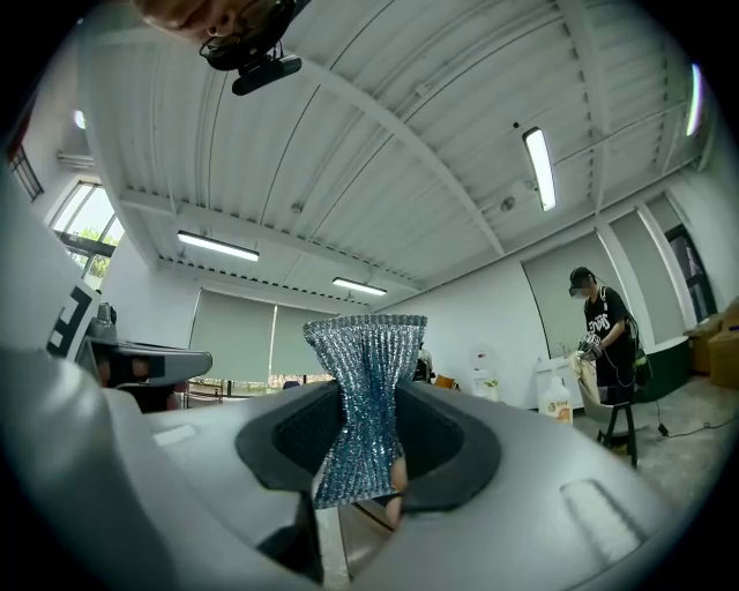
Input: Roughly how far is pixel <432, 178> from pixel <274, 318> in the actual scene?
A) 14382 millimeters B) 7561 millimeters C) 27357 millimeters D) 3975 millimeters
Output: D
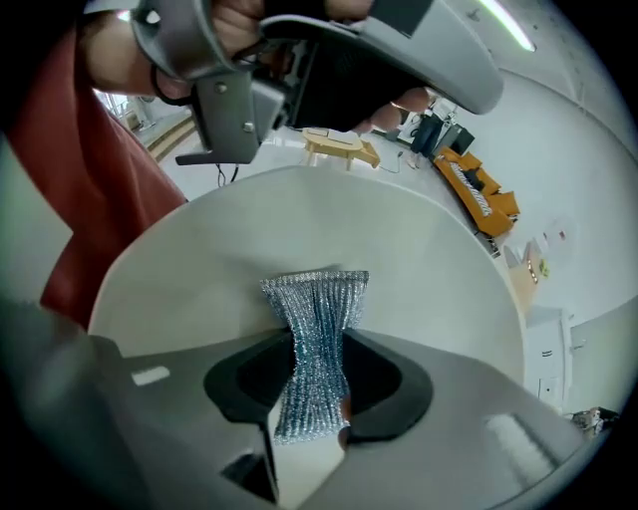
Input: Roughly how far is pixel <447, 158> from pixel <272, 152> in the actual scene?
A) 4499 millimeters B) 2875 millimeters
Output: B
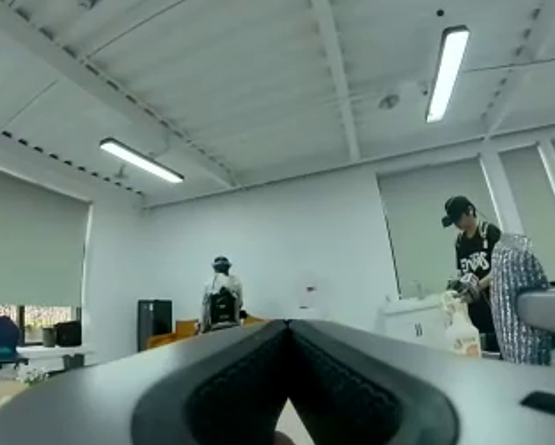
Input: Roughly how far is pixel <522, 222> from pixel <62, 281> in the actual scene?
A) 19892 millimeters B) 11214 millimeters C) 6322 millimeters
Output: C
